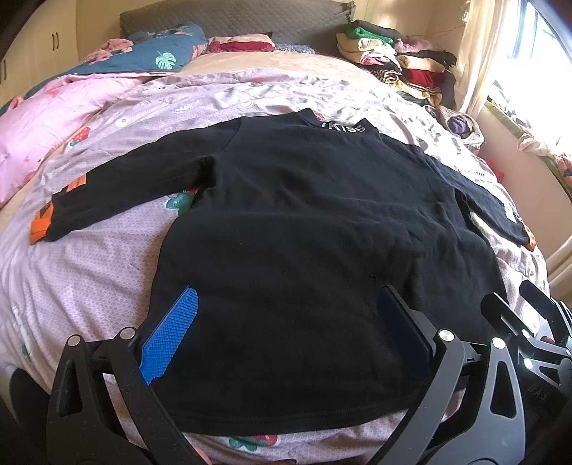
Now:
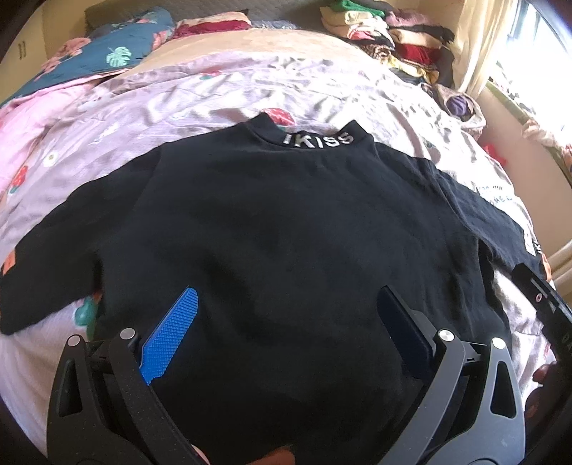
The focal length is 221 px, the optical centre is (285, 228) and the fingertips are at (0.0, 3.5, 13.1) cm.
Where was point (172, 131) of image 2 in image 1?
[240, 113]
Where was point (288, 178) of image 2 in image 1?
[327, 142]
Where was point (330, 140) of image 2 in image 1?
[350, 129]
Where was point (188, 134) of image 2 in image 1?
[256, 115]
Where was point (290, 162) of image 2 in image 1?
[327, 135]
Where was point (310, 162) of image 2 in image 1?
[339, 136]
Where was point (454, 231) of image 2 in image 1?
[436, 184]
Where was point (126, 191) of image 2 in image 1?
[217, 138]
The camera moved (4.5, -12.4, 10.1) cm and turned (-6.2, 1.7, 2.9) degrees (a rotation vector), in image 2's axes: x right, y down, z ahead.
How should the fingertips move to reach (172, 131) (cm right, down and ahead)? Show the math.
In image 1: (240, 113)
Lens distortion: too large to triangulate
Depth by eye ≈ 25.2 cm
Right of the camera ≈ -15.5 cm
Down from the camera ≈ -13.3 cm
From the fingertips = (right, down, depth) - fingertips = (-15.5, -13.3, 25.2) - (0.0, 3.5, 13.1) = (-15.5, -16.8, 12.1) cm
Would the fingertips close on that exact spot? no
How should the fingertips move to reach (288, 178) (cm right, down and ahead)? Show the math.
In image 1: (327, 142)
Lens distortion: too large to triangulate
Depth by eye ≈ 20.9 cm
Right of the camera = (x - centre x) * depth / focal length = (288 - 285) * 20.9 / 221 = 0.3 cm
Down from the camera = (y - centre y) * depth / focal length = (178 - 228) * 20.9 / 221 = -4.7 cm
From the fingertips = (right, down, depth) - fingertips = (0.3, -4.7, 20.9) - (0.0, 3.5, 13.1) = (0.3, -8.2, 7.8) cm
Would the fingertips close on that exact spot? no
